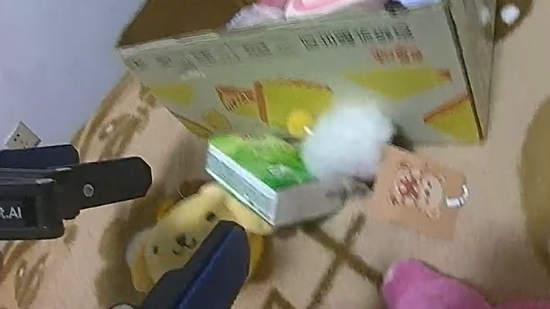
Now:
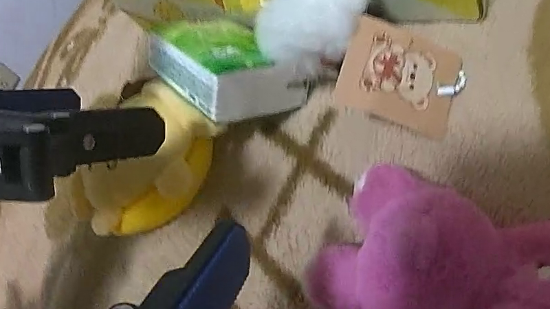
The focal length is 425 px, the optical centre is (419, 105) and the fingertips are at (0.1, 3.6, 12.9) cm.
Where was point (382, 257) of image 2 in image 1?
out of view
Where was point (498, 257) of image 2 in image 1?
out of view
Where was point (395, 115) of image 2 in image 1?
[414, 223]
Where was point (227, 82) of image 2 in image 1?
[283, 196]
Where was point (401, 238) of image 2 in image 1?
out of view
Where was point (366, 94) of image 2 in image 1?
[393, 208]
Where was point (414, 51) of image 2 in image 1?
[429, 172]
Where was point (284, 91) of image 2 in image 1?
[323, 199]
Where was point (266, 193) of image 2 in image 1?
[309, 280]
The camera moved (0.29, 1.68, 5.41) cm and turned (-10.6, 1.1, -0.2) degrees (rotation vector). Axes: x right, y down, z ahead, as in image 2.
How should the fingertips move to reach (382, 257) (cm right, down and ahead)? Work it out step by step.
Same point in image 1: out of view, so can't triangulate
Estimated depth: about 12.3 cm
Right of the camera: about -1.1 cm
Down from the camera: about 4.6 cm
Offset = (right, down, depth) - fingertips = (-1.1, 4.6, 12.3) - (0.1, 3.6, 12.9) = (-1.2, 1.0, -0.6) cm
Is that point where the fingertips would close? yes
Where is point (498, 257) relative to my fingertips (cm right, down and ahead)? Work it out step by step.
Same point in image 1: out of view, so can't triangulate
Estimated depth: about 11.7 cm
Right of the camera: about 2.3 cm
Down from the camera: about 4.5 cm
Offset = (right, down, depth) - fingertips = (2.3, 4.5, 11.7) - (0.1, 3.6, 12.9) = (2.2, 0.9, -1.2) cm
Is that point where the fingertips would close? maybe
